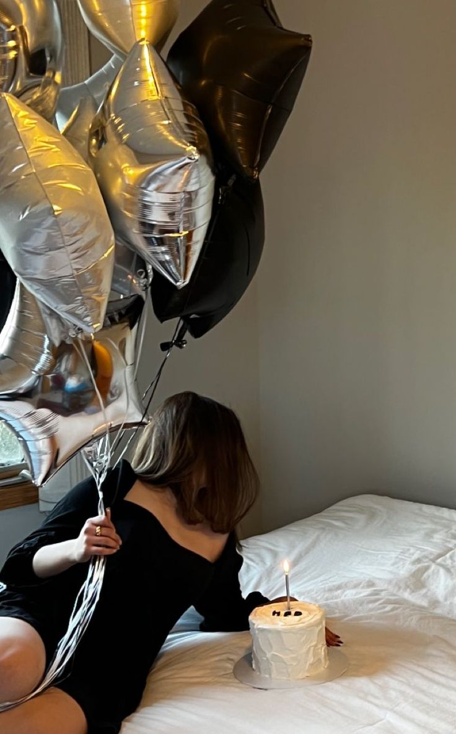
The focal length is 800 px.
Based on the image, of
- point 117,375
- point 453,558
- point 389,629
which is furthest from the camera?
point 453,558

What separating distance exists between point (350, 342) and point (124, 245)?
1.58m

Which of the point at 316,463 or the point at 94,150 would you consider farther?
the point at 316,463

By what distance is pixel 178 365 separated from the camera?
2676 mm

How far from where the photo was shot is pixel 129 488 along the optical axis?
4.65 feet

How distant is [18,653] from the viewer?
3.83ft

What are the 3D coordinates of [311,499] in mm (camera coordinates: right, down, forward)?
(287, 456, 2762)

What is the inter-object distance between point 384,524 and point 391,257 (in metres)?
0.81

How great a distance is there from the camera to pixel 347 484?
8.65 feet

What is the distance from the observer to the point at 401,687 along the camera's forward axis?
1240 millimetres

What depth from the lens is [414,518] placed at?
7.16 feet

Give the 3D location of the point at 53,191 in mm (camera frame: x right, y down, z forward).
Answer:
(-199, -201, 917)

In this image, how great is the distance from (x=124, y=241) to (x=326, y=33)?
182 centimetres

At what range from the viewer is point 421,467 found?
242 centimetres

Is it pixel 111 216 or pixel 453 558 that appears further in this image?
pixel 453 558

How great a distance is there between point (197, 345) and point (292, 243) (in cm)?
48

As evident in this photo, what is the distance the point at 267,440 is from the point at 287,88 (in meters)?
1.88

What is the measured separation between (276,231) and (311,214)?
0.17 metres

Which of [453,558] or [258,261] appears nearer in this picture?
[258,261]

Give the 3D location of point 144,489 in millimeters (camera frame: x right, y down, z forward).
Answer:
(-149, 218, 1423)

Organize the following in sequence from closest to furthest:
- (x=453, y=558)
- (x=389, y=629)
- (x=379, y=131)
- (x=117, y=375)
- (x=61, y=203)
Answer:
(x=61, y=203), (x=117, y=375), (x=389, y=629), (x=453, y=558), (x=379, y=131)

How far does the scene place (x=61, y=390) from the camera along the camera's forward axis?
110 centimetres

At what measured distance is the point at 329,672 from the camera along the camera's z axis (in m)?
1.28
